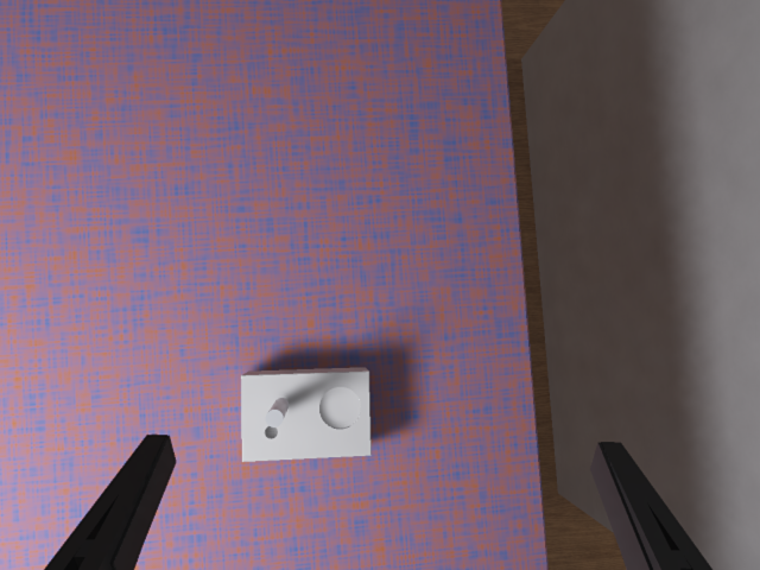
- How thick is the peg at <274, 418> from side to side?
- About 11 mm
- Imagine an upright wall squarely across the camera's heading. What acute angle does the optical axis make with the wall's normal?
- About 83 degrees
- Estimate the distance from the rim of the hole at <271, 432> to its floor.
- About 7 mm
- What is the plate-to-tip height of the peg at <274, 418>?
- About 60 mm
